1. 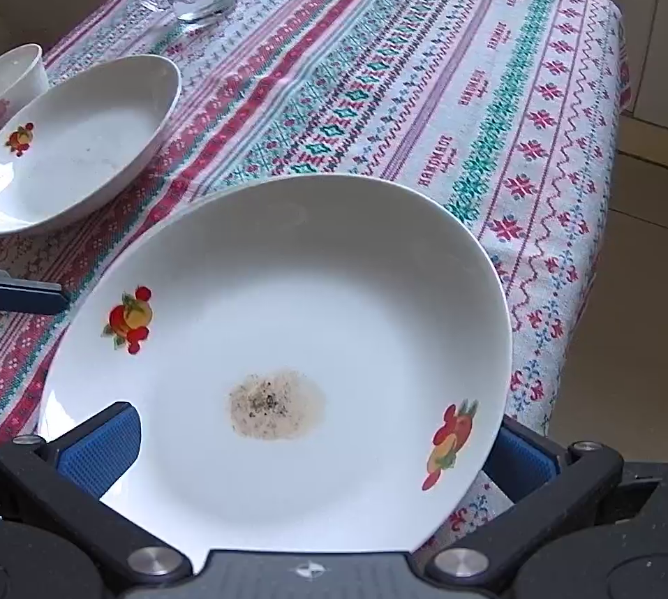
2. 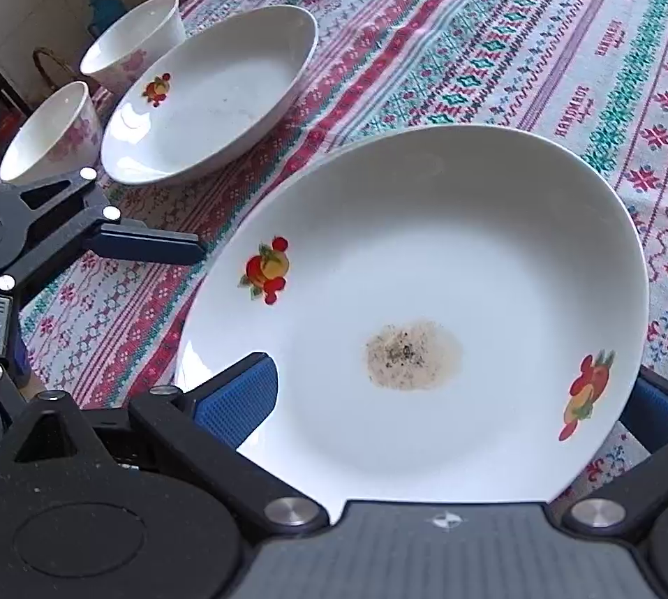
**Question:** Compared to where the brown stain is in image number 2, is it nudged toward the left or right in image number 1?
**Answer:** Left

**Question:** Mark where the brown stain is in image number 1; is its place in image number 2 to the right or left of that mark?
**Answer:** Right

